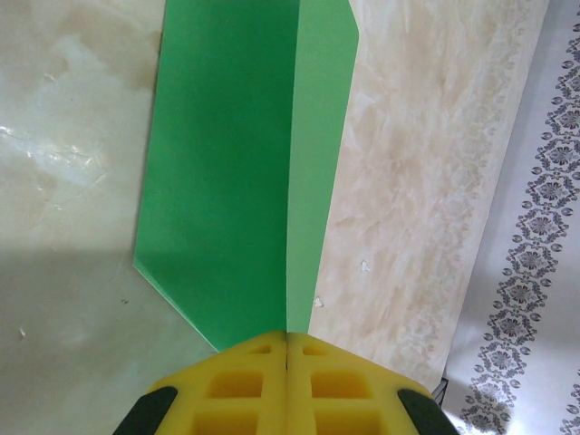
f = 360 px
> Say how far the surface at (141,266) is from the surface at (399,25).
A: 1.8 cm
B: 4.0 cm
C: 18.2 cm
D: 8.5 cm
C
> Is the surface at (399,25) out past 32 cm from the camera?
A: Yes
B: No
B
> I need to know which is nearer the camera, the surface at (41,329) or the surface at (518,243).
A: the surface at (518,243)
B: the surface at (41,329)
B
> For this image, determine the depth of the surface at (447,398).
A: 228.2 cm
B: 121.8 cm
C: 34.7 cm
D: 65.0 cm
D
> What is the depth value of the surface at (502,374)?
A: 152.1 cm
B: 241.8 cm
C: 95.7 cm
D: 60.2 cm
D
